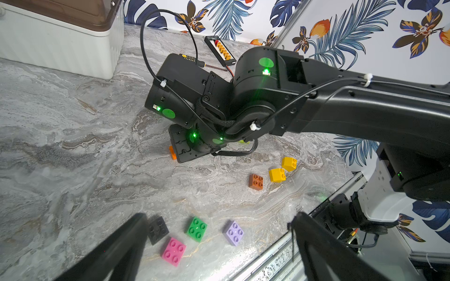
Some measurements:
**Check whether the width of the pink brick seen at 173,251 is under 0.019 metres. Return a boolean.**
false

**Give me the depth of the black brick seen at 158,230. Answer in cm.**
28.4 centimetres

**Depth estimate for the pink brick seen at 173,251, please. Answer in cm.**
28.1 centimetres

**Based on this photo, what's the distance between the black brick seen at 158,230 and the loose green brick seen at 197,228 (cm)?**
7.3 centimetres

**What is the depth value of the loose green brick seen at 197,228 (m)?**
0.311 metres

